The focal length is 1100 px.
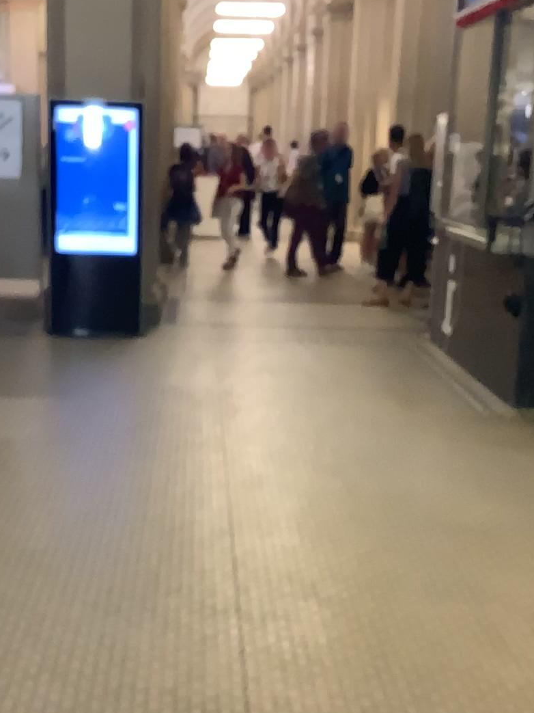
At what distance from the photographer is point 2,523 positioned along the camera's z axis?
14.1ft

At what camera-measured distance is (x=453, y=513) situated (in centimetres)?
460

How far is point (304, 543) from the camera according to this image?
4.22 metres

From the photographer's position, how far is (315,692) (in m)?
3.08

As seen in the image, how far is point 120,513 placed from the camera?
4.47m

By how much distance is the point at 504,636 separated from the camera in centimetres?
349
